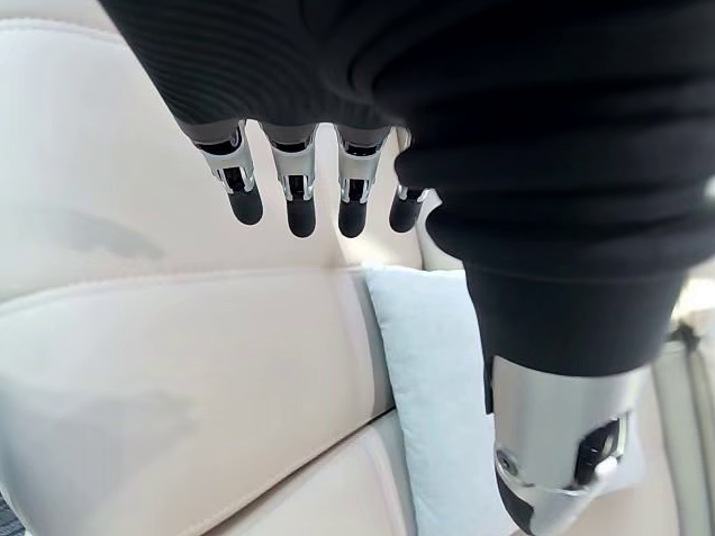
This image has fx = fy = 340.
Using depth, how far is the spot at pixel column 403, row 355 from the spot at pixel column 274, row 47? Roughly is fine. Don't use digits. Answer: four hundred twenty-three millimetres
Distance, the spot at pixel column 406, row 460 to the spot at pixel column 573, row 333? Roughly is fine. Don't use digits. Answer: four hundred forty-four millimetres
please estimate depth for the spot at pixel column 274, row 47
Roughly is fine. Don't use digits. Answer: sixty-four millimetres
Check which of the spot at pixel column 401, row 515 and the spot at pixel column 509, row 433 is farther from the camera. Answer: the spot at pixel column 401, row 515
